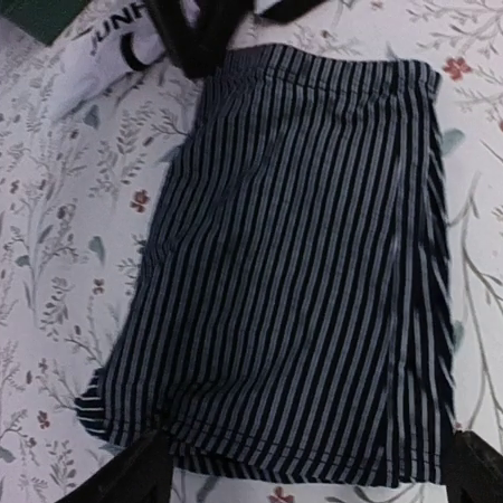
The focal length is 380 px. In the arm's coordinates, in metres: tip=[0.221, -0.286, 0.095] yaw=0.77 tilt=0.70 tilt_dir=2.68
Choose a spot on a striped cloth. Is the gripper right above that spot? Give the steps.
Striped cloth: pixel (284, 343)
Where the gripper would land: (358, 404)
Gap right in the picture ≈ -0.037 m
Gap up in the picture ≈ 0.031 m
Picture right, in the arm's axes = (cos(yaw), sin(yaw)) = (cos(0.77), sin(0.77)) = (0.718, 0.696)
Picture up, in the arm's axes = (-sin(yaw), cos(yaw)) = (-0.696, 0.718)
Move = gap right * picture right + gap up * picture up = -0.037 * (0.718, 0.696) + 0.031 * (-0.696, 0.718) = (-0.048, -0.003) m
New position = tip + move = (0.221, -0.286) + (-0.048, -0.003) = (0.173, -0.289) m
Distance to move = sqrt((-0.048)^2 + (-0.003)^2) = 0.048 m
Lined up (within 0.02 m)? 0.048 >= 0.02, so no
